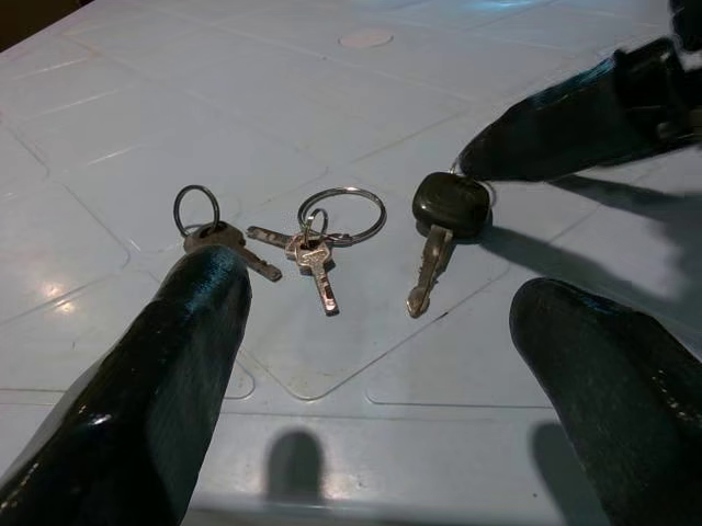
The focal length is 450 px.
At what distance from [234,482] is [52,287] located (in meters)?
0.134

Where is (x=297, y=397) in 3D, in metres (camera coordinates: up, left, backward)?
(-0.047, 0.018, -0.149)

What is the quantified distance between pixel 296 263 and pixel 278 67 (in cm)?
24.9

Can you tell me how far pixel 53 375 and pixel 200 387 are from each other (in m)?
0.127

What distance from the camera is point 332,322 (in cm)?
17.0

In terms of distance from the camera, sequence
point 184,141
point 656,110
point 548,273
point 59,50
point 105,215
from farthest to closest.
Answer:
point 59,50 > point 184,141 > point 105,215 > point 548,273 > point 656,110

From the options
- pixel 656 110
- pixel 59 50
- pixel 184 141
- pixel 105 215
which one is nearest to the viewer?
pixel 656 110

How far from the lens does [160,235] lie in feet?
0.723

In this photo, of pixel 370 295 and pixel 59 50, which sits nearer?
pixel 370 295

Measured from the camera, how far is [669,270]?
0.170m

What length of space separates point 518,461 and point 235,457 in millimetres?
83

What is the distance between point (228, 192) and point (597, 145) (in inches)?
6.93

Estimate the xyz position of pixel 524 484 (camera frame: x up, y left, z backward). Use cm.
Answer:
(-6.3, -4.7, -12.0)

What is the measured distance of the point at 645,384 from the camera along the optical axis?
0.212 feet

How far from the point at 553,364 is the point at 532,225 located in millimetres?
121

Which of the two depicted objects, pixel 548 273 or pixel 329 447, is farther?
pixel 548 273

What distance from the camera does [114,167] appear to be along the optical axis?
10.91 inches

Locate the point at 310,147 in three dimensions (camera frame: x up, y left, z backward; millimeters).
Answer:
(65, 25, -270)

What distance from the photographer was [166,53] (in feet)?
1.447

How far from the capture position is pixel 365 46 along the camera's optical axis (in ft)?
1.299

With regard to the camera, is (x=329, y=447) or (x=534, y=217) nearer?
(x=329, y=447)

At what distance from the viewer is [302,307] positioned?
177 millimetres

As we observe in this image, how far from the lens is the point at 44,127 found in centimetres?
33.3
